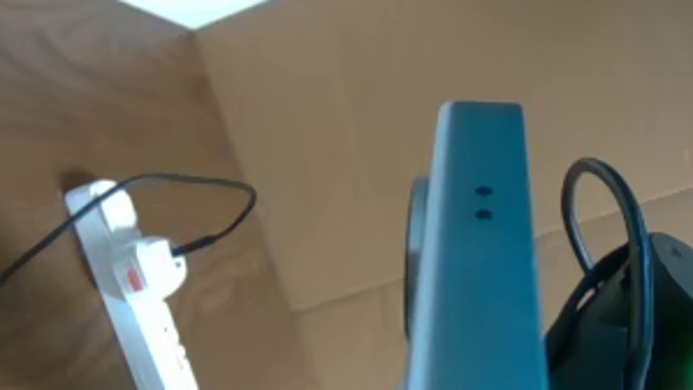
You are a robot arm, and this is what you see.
What's the camera's distance to pixel (56, 177)?
=> 0.66 metres
What's the camera's distance to pixel (573, 75)?
=> 0.97 metres
What's the camera's distance to pixel (3, 293)?
=> 0.54 metres
What's the camera's distance to pixel (82, 261)?
=> 0.65 metres
What's the camera's distance to pixel (33, 295)?
=> 0.57 metres
